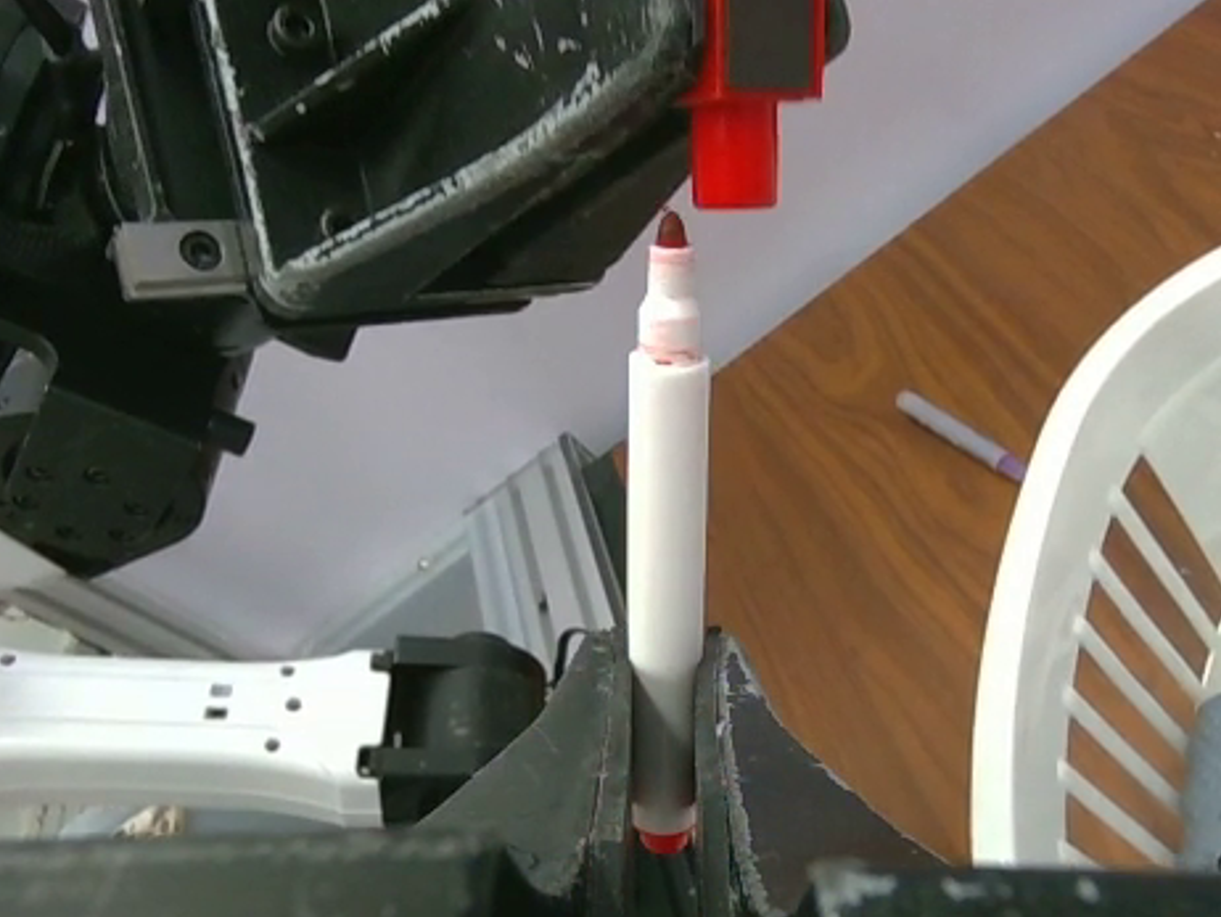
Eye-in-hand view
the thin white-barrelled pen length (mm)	77
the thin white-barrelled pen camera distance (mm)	110
